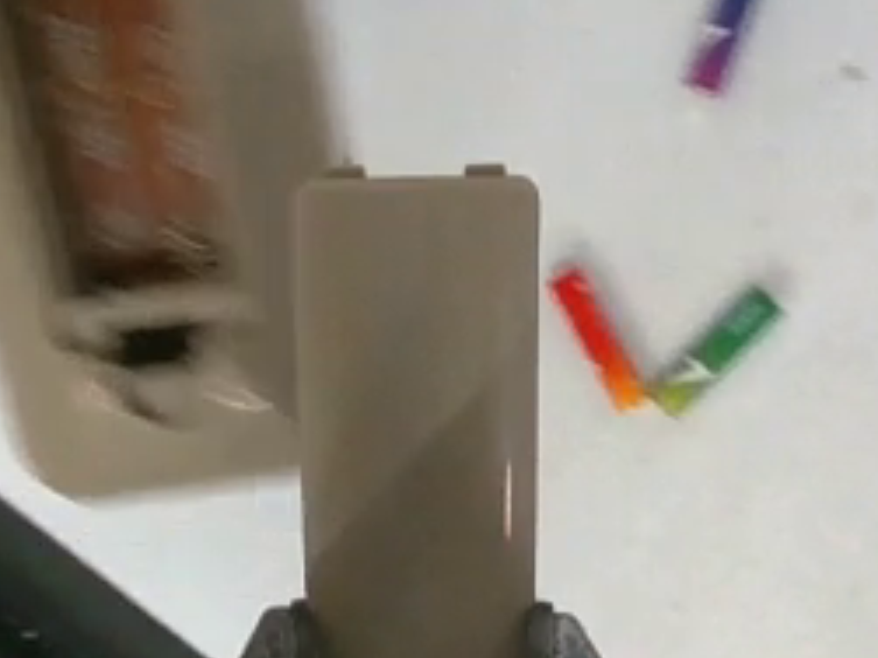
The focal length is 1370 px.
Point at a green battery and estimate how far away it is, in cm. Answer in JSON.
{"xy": [750, 313], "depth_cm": 38.0}
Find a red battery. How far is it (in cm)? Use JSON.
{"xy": [578, 299], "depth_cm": 38.6}
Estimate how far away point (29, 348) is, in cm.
17.0
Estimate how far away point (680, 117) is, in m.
0.381
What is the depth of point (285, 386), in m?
0.168
